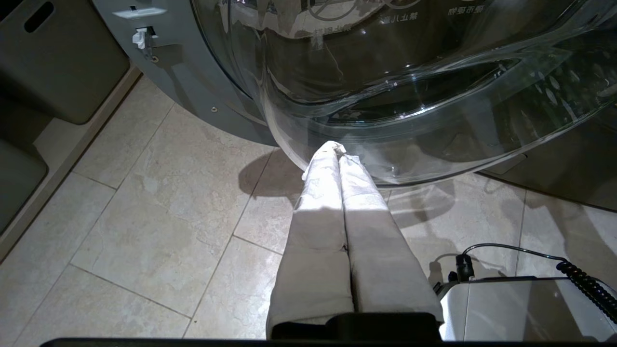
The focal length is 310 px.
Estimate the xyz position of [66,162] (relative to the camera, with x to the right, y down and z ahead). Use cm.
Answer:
(-63.8, -4.0, 81.6)

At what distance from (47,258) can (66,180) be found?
20.6cm

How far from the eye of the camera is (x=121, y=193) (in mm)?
817

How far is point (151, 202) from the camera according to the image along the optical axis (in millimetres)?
809

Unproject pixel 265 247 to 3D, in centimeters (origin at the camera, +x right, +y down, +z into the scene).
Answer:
(-10.8, 17.0, 76.7)

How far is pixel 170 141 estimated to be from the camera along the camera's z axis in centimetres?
87.7

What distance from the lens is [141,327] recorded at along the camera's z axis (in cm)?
69.6

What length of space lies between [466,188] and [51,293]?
3.453ft

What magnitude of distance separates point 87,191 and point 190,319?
0.442 meters

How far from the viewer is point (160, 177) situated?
2.742ft

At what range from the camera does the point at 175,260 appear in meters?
0.752

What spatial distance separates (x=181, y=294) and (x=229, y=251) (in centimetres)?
14.2

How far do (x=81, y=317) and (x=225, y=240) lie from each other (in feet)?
1.171

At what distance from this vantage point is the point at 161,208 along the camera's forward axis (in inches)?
31.59

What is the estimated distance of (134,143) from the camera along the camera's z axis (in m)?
0.874

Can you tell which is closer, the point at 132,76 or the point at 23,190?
the point at 23,190

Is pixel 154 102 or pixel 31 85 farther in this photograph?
pixel 154 102

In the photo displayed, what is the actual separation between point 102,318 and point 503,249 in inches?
37.72

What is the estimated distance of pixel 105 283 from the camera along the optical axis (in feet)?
2.401

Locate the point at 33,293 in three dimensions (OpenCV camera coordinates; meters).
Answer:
(-0.645, 0.269, 0.725)
